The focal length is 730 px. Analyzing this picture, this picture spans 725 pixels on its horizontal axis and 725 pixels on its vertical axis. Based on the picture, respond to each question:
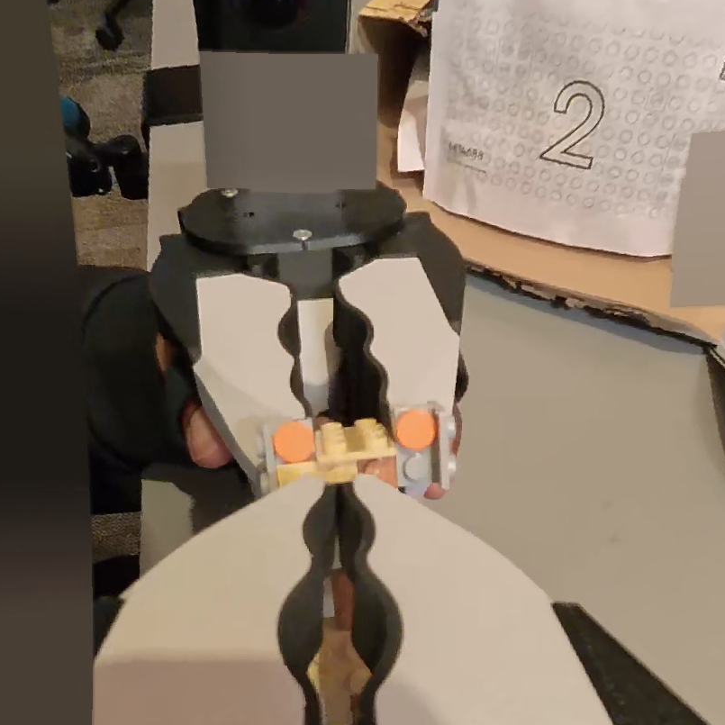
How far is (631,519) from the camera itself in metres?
0.339

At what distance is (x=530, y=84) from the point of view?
428 millimetres

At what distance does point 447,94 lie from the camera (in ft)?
1.481

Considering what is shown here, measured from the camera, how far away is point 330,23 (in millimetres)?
241
